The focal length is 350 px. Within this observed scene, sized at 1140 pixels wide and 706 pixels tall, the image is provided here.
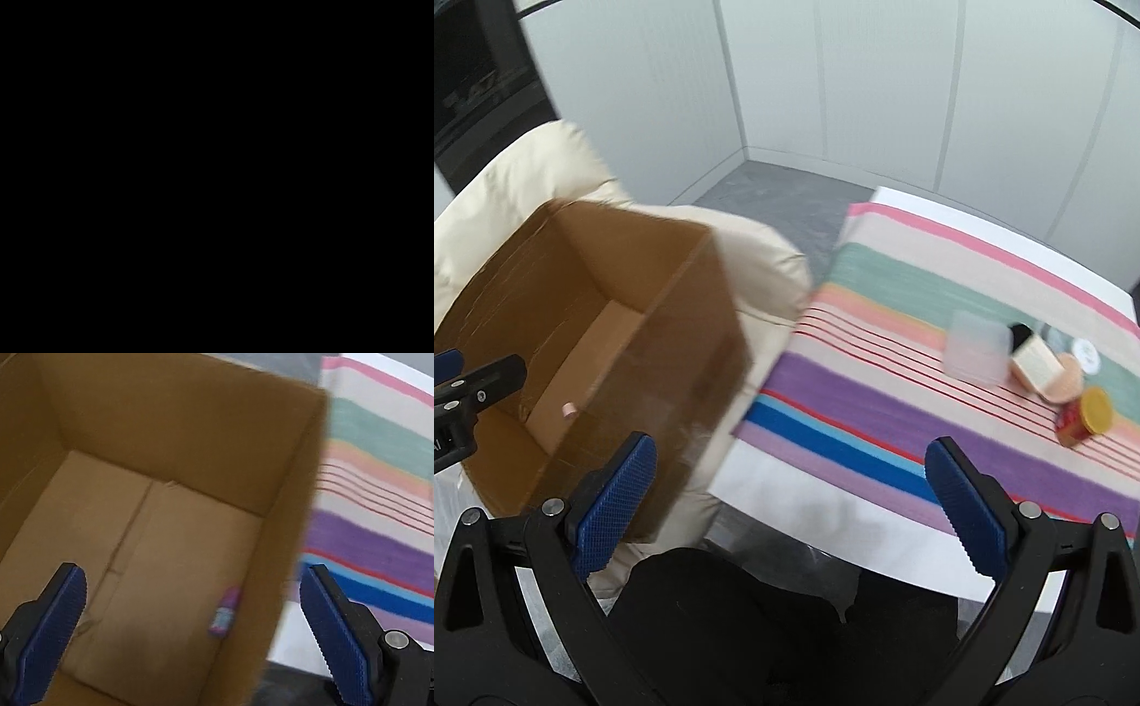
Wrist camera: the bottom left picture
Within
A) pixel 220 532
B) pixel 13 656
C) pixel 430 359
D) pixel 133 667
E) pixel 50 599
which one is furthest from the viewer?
pixel 430 359

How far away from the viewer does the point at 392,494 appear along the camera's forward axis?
41.0cm

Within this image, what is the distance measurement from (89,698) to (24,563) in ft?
0.62

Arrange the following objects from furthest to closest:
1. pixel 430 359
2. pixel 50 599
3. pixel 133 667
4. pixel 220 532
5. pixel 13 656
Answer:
pixel 430 359 > pixel 220 532 > pixel 133 667 > pixel 50 599 > pixel 13 656

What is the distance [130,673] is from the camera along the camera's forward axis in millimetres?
340

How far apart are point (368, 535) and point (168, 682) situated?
11.02 inches

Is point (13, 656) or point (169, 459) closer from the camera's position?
point (13, 656)

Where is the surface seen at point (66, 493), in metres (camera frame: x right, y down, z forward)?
(-0.194, -0.043, 0.415)

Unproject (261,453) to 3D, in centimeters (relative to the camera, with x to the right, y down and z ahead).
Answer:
(4.3, -7.1, 31.9)

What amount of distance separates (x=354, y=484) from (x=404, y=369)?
310mm

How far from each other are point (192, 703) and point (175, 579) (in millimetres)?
142

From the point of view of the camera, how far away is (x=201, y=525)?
1.363ft

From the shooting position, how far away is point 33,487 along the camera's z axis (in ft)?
1.29

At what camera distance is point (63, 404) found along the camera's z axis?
13.77 inches

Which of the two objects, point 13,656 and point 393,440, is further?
point 393,440

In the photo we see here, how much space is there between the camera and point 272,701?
2.460 ft

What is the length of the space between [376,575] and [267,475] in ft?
0.57

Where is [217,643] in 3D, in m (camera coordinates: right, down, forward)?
(0.002, 0.126, 0.366)

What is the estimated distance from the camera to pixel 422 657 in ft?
0.24

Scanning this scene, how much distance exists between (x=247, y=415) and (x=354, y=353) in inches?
15.15

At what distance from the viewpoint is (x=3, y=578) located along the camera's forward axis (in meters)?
0.36

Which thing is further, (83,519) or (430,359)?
(430,359)

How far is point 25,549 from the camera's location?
38.0cm
